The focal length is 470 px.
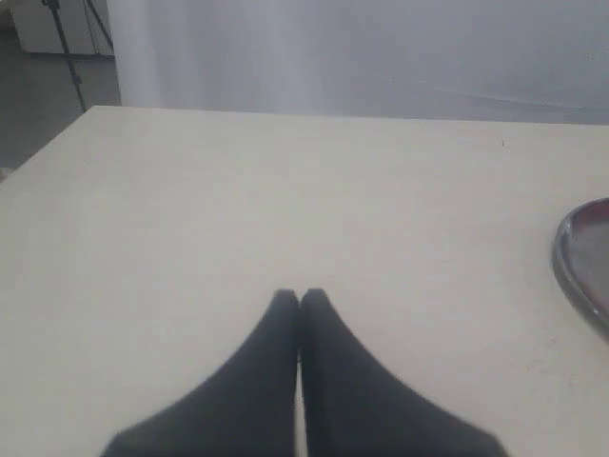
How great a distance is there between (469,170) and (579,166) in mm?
129

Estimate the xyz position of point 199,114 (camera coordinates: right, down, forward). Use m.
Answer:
(-0.148, -0.132, 0.670)

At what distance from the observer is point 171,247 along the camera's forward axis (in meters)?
0.42

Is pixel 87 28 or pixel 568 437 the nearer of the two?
pixel 568 437

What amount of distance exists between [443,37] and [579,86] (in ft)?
0.91

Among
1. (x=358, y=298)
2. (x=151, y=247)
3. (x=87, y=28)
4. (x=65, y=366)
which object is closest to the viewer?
(x=65, y=366)

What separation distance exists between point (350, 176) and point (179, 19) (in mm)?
559

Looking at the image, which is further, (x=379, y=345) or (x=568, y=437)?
(x=379, y=345)

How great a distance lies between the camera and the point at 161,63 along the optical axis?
920mm

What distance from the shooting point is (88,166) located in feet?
1.78

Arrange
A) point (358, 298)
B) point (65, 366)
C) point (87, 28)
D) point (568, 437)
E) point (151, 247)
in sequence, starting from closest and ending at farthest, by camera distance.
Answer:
point (568, 437) → point (65, 366) → point (358, 298) → point (151, 247) → point (87, 28)

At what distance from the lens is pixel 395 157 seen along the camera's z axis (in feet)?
1.86

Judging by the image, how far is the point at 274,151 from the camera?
1.888 feet

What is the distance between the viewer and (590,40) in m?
0.86

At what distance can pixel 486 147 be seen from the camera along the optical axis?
23.14 inches

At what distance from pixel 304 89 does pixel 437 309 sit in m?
0.68

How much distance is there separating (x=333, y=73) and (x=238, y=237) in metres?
0.59

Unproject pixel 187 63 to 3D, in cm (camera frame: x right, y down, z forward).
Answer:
(-22.6, -28.4, 92.9)

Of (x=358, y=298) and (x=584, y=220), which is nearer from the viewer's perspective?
(x=358, y=298)

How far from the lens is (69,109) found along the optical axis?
2672 mm

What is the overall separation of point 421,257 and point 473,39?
2.078 feet

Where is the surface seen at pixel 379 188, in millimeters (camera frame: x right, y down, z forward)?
(83, -21, 506)

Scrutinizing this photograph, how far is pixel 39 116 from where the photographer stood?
102.17 inches
